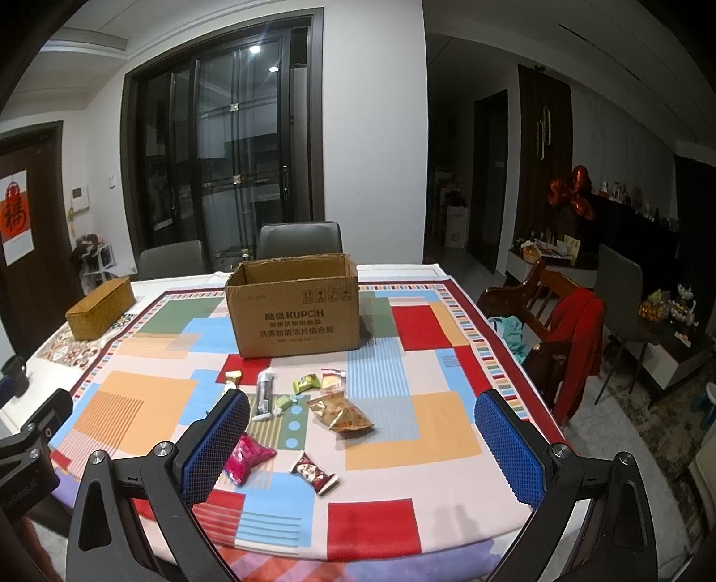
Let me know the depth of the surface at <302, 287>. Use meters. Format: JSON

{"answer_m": 0.446}

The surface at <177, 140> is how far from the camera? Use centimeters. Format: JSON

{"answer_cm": 135.1}

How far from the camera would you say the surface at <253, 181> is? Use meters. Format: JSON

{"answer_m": 1.536}

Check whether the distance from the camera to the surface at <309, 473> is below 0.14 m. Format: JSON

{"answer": false}

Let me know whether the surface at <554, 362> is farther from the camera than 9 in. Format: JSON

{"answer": true}

